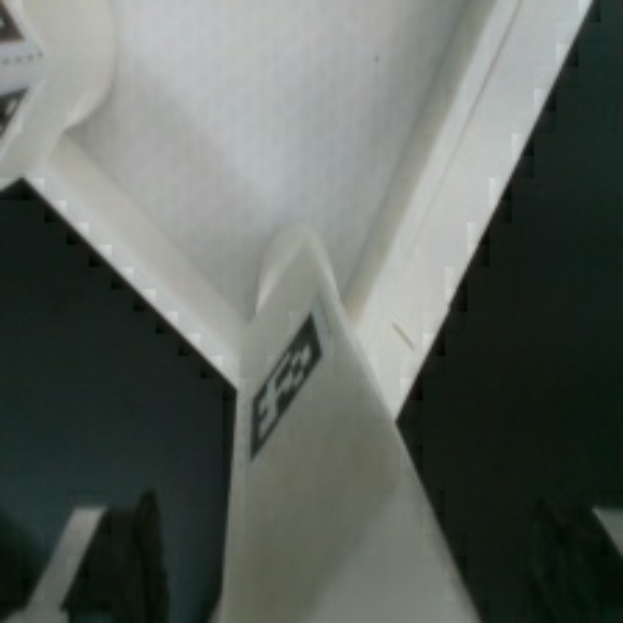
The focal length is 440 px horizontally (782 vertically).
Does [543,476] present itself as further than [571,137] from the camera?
Yes

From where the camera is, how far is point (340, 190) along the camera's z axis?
0.183 m

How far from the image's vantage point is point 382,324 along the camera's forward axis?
169 millimetres

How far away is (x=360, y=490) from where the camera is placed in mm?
61

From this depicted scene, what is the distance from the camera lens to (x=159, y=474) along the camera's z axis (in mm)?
205

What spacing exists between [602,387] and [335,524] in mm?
207

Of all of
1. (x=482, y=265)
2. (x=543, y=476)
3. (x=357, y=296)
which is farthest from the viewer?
(x=543, y=476)

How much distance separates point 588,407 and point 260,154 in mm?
173

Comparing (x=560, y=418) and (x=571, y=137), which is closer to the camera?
(x=571, y=137)

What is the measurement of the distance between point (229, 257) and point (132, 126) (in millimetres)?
47

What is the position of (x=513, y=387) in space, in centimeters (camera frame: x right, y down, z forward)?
(9.4, 2.2, 21.1)

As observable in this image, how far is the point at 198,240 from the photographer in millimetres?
182

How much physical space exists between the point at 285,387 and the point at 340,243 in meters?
0.092

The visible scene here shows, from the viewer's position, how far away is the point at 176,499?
0.208 metres

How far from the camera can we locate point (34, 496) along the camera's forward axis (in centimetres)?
20.2

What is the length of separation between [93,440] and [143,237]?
68 millimetres

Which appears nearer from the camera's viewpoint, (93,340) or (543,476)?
(93,340)

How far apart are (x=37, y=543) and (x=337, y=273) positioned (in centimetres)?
15.8

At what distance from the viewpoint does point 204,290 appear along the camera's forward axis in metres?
0.176

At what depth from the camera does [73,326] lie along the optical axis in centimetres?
18.8

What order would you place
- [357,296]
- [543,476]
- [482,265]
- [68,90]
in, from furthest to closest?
[543,476]
[482,265]
[357,296]
[68,90]

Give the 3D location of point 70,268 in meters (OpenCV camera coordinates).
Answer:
(-0.101, -0.009, 0.183)

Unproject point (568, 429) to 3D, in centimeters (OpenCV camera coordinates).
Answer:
(12.5, 3.4, 21.9)
